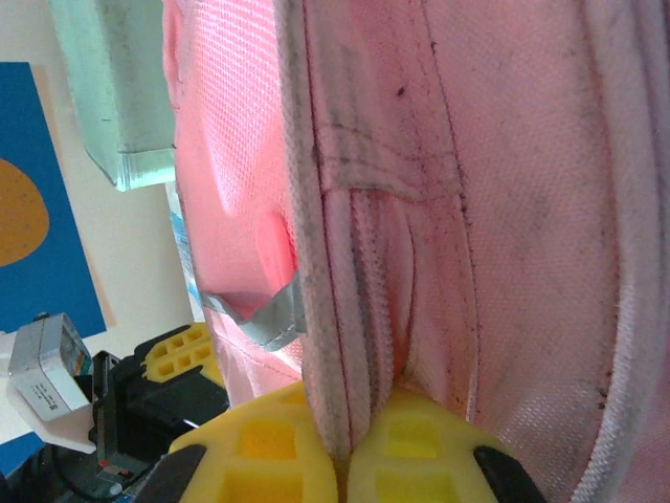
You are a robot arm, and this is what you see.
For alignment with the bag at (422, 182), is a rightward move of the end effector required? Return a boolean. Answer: True
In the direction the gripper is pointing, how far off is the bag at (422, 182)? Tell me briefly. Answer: Along the tool axis, the bag at (422, 182) sits beyond the tool tip by 14 millimetres.
